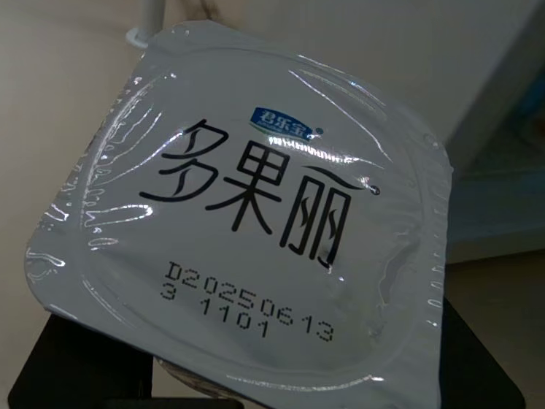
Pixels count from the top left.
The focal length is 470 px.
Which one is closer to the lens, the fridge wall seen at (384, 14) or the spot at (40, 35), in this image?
The fridge wall seen at (384, 14).

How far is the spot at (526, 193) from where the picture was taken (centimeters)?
40.2cm.

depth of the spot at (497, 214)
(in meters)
0.378m.

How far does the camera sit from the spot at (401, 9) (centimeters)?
31.3cm.

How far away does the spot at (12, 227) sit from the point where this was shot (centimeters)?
31.7cm.

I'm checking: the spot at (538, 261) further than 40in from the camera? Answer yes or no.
No.

